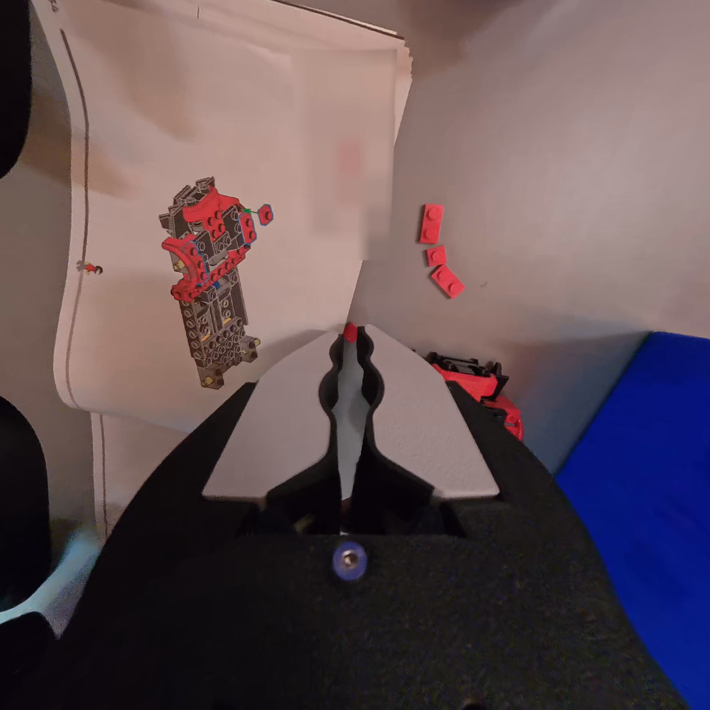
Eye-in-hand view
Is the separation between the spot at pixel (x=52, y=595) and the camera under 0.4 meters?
Yes
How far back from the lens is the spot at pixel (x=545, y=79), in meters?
0.117 meters
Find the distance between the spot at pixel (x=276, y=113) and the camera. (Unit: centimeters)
12.0 centimeters
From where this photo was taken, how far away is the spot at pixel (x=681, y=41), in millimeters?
112 millimeters
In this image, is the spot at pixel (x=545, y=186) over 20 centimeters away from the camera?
No
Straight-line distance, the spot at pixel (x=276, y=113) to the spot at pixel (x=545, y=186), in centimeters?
11.7 centimeters
